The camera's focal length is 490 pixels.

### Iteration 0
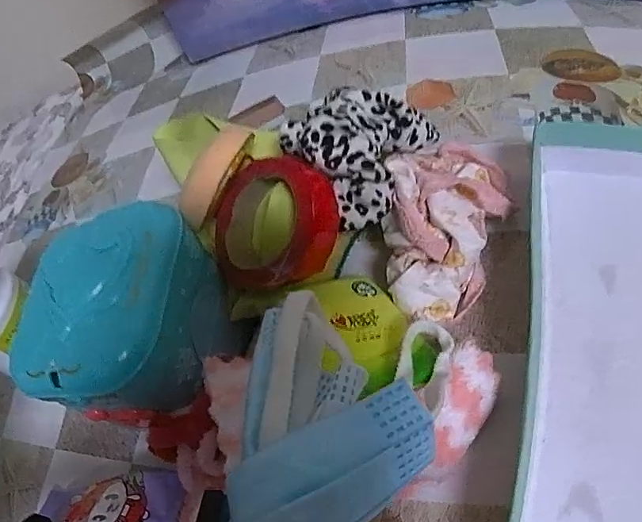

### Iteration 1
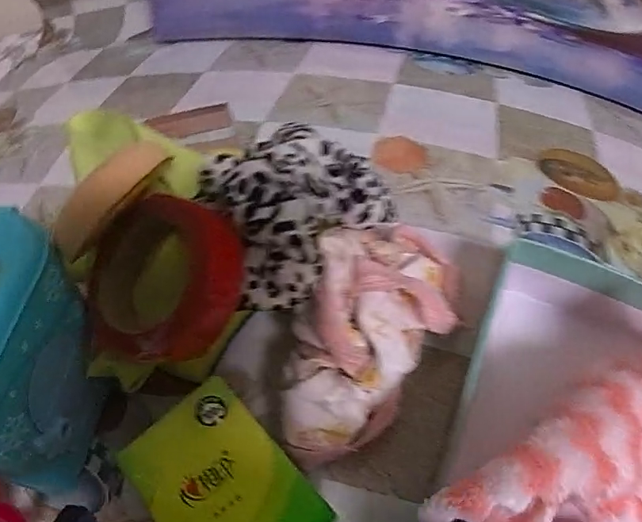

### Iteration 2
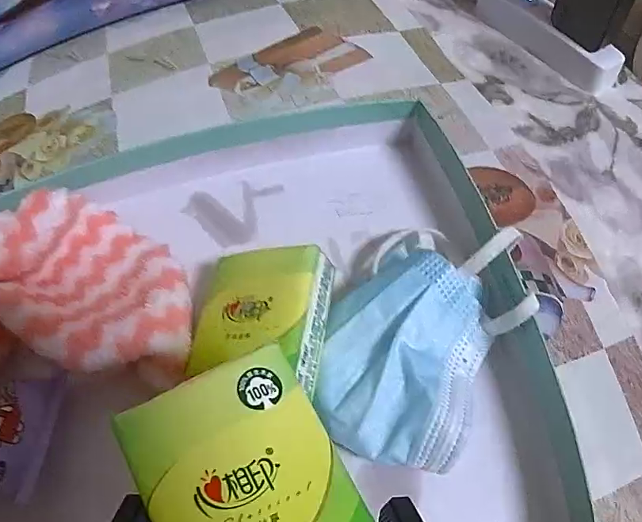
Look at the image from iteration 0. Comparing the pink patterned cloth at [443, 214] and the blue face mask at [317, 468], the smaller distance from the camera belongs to the blue face mask.
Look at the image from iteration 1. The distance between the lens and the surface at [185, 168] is 6.9 inches.
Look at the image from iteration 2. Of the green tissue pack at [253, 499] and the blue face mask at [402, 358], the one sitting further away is the blue face mask.
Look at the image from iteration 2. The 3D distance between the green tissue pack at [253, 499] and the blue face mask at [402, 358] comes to 3.6 inches.
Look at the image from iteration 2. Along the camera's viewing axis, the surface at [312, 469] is 4.0 inches out.
